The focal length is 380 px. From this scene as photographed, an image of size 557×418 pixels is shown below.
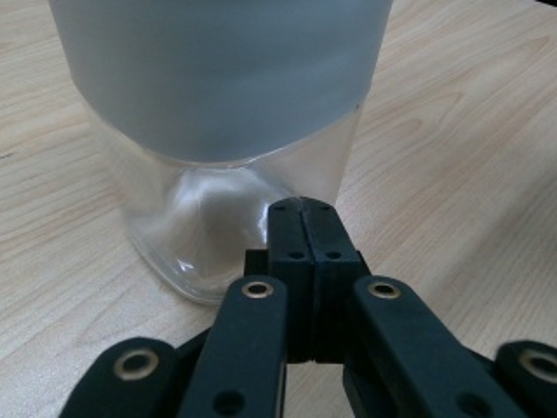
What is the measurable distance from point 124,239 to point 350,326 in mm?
170

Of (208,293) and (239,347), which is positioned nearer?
(239,347)

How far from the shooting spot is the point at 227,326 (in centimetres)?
6.3

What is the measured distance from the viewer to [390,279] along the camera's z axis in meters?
0.078

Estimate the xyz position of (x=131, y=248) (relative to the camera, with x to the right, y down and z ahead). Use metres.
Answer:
(-0.084, 0.022, 0.211)

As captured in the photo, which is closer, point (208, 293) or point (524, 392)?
point (524, 392)

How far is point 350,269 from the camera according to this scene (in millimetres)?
85

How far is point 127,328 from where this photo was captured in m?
0.180

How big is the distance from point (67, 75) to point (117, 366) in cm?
35.4

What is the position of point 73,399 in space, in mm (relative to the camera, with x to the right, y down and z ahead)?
(-27, 25, 49)

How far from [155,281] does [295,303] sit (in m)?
0.138

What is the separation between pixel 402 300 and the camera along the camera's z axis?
0.234ft

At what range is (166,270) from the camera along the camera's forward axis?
0.685 feet

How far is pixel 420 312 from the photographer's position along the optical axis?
67mm

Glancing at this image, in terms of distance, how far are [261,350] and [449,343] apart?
0.029 meters

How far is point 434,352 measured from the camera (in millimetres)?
58

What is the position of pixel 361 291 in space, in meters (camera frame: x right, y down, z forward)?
(0.016, 0.016, 0.074)

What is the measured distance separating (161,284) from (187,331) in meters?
0.031

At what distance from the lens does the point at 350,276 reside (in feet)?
0.279

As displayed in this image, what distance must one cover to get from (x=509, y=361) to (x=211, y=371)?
0.044 m
